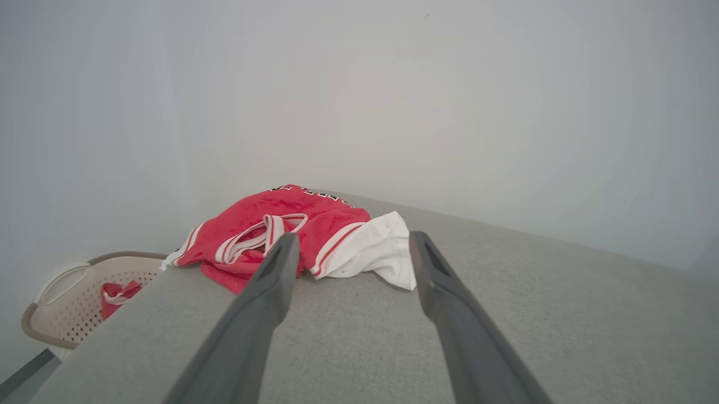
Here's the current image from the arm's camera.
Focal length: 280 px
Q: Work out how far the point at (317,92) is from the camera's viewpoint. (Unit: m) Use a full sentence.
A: The z-distance from the camera to the point at (317,92) is 0.604 metres.
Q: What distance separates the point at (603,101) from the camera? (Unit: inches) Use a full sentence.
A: From the viewpoint of this photo, the point at (603,101) is 20.4 inches away.
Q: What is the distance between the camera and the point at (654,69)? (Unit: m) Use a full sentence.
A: The point at (654,69) appears at a camera distance of 0.480 metres.
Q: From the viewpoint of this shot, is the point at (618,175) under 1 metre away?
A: yes
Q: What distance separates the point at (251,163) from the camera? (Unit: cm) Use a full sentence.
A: The camera sees the point at (251,163) at a depth of 70.9 centimetres.
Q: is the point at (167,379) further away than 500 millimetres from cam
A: no
